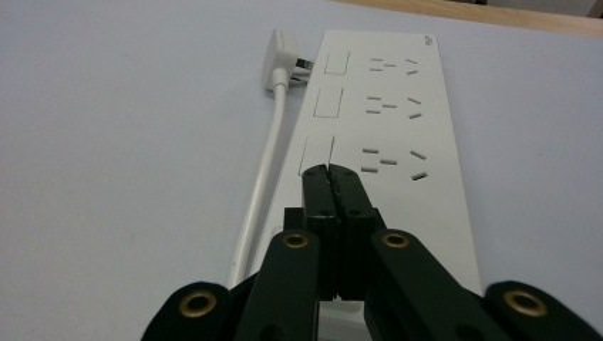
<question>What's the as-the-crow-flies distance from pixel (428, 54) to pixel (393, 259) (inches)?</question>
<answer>7.5</answer>
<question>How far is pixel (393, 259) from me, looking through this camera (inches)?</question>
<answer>2.5</answer>
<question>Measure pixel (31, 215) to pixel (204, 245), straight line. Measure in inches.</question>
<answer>4.0</answer>
